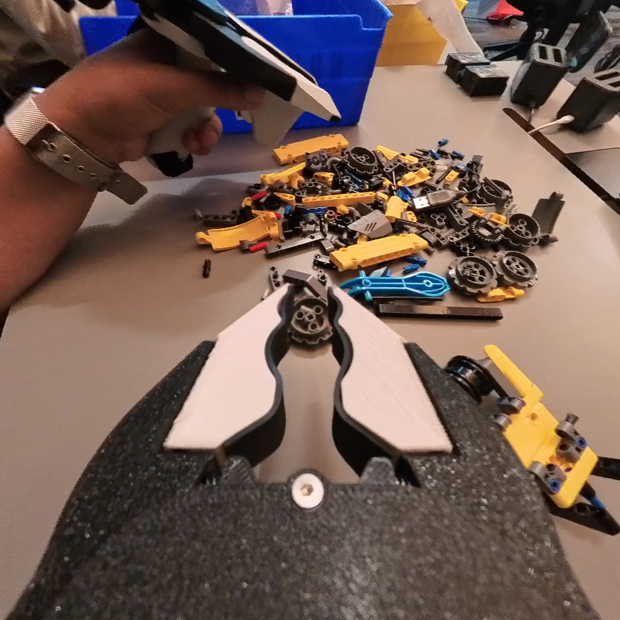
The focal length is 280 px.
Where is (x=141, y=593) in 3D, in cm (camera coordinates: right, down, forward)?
(-2.5, 4.1, 4.0)

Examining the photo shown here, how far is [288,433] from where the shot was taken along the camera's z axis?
6.92 inches

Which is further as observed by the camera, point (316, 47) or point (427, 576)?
point (316, 47)

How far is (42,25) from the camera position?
476 millimetres

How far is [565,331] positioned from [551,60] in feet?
1.365

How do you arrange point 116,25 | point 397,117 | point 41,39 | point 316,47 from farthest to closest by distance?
point 41,39, point 397,117, point 316,47, point 116,25

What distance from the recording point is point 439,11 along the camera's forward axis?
17.64 inches

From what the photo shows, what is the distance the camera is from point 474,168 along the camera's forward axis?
31.2 centimetres

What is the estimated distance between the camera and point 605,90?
1.133ft

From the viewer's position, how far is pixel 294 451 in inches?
6.71

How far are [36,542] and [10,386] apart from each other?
9.7 centimetres

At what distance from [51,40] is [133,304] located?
61.1 centimetres

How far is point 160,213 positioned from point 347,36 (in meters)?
0.255

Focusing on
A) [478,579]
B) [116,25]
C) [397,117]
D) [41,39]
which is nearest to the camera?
[478,579]

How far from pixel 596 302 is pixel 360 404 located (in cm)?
29.2

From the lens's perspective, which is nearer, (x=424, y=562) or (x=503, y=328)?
(x=424, y=562)

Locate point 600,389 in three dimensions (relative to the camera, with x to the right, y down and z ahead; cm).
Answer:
(21.3, 5.8, 19.8)

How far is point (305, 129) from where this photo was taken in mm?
357

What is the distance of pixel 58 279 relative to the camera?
8.92 inches

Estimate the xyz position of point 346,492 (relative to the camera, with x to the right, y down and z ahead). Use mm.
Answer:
(7, 34, 51)

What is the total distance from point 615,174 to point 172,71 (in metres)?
0.492

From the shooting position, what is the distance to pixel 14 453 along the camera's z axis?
0.164m

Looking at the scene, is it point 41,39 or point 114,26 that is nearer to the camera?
point 114,26
